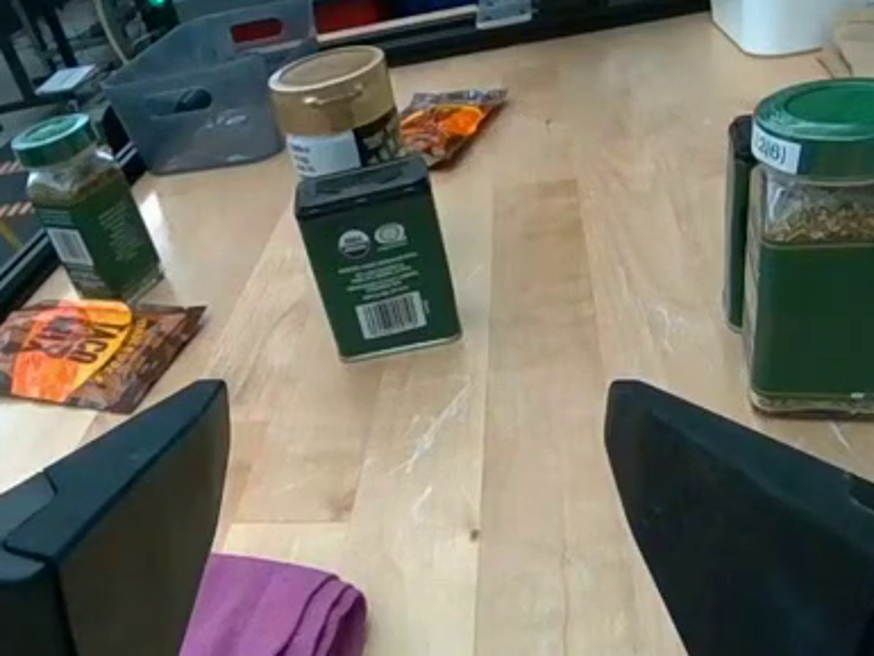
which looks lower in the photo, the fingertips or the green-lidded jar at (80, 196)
the fingertips

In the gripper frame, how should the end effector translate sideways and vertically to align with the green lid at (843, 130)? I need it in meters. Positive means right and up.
(0.127, 0.029)

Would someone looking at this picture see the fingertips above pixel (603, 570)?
yes

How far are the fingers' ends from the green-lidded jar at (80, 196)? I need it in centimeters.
34.3

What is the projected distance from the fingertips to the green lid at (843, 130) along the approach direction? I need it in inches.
4.3

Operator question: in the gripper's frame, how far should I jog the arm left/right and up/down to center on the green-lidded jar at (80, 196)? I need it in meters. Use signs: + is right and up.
(-0.158, -0.032)

